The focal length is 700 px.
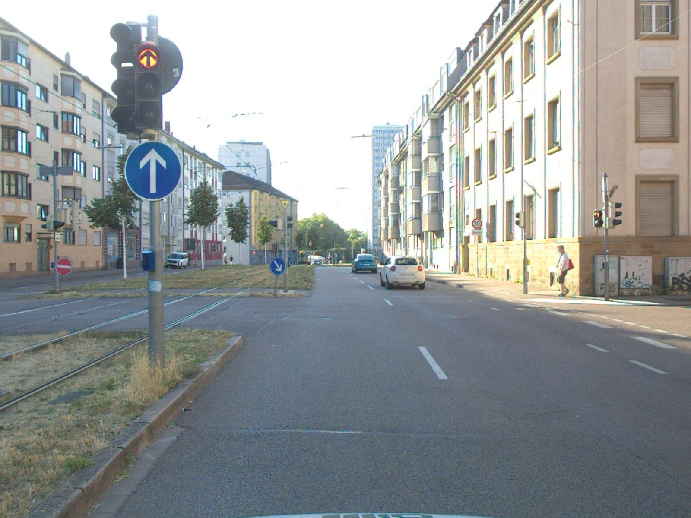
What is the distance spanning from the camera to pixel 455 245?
153 feet

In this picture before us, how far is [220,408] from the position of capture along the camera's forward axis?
691 cm

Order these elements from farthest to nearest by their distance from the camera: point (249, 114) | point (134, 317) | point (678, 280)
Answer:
point (678, 280) → point (249, 114) → point (134, 317)

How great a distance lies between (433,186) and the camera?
53.8m

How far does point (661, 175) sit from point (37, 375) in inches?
905

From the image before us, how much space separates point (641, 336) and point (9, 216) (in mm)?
41776

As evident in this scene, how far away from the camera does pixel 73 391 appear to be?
24.1 feet

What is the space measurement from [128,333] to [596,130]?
19.0 metres

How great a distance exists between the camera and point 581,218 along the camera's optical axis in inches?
998

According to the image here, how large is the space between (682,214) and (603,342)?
15.4 m

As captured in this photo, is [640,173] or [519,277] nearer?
[640,173]

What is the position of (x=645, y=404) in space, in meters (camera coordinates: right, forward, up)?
(3.15, 7.34, -1.45)

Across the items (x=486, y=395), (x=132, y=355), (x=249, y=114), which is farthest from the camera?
(x=249, y=114)

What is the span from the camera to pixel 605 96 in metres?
25.2

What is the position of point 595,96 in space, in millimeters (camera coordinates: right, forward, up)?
(9048, 25231, 5600)

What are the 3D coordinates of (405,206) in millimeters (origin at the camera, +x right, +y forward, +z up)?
(6398, 74510, 5367)

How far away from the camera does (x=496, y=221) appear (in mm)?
36872

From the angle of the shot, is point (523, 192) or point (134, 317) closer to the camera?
point (134, 317)

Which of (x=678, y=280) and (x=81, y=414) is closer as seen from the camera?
(x=81, y=414)

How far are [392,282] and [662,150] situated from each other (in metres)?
11.7

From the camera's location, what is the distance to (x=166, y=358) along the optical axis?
9100mm

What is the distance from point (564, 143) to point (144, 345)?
20257mm

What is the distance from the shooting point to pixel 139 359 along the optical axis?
9057 mm
